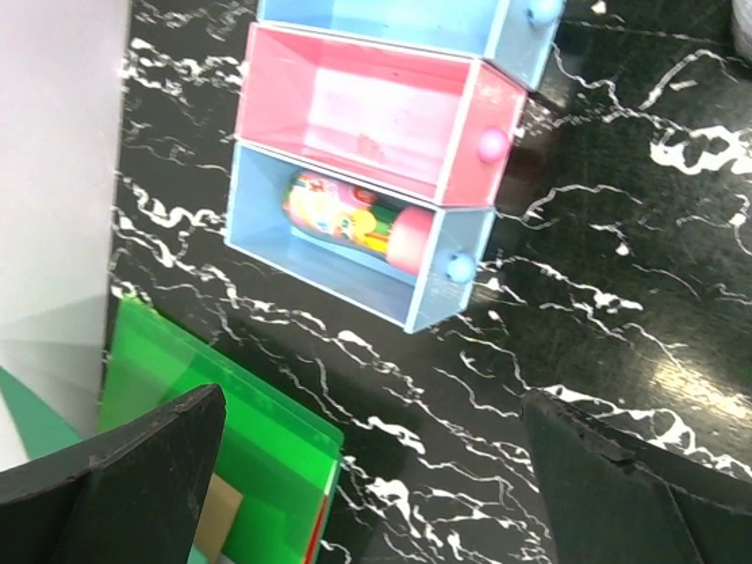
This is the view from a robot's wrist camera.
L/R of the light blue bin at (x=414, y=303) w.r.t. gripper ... right
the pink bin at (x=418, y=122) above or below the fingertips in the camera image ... above
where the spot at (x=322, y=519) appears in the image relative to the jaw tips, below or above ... below
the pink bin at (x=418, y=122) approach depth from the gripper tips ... 26.0 cm
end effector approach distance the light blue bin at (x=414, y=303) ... 12.9 cm
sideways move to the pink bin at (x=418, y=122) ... 2.7 cm right
